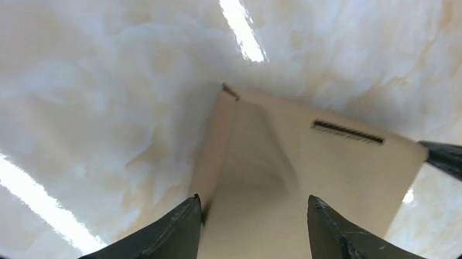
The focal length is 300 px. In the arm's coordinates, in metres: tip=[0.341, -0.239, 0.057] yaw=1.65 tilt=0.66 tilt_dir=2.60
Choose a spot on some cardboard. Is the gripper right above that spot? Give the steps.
Cardboard: at (274, 151)
Going straight down, the gripper lands at: (250, 201)
Offset right in the picture ≈ 0.012 m
Offset up in the picture ≈ 0.026 m
Picture right, in the arm's axes = (cos(yaw), sin(yaw)) = (cos(1.65), sin(1.65)) = (-0.079, 0.997)
Picture up, in the arm's axes = (-sin(yaw), cos(yaw)) = (-0.997, -0.079)
Move = offset right · picture right + offset up · picture up = 0.012 · (-0.079, 0.997) + 0.026 · (-0.997, -0.079) = (-0.027, 0.010) m
New position = tip + move = (0.341, -0.239) + (-0.027, 0.010) = (0.314, -0.229) m
Distance to move = √((-0.027)² + 0.010²) = 0.029 m
Lined up (within 0.02 m)? 0.029 ≥ 0.02, so no
